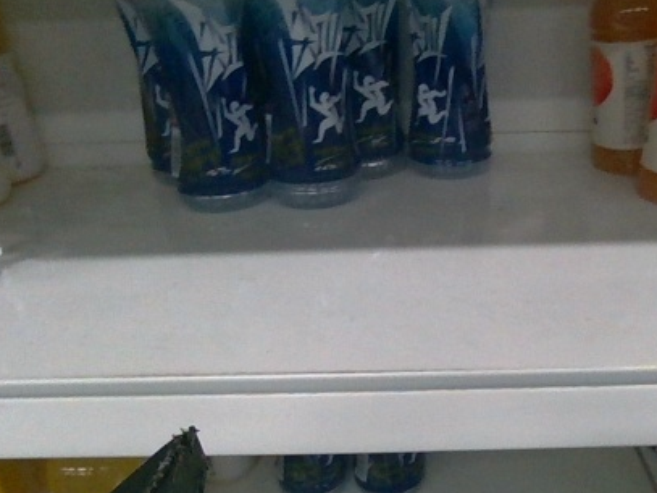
Is the gripper more to the left than the blue bottles at (305, 65) is?
Nope.
If the end effector travels 90 centimetres straight along where it's pointed, does it stop short of the blue bottles at (305, 65)?
Nope.
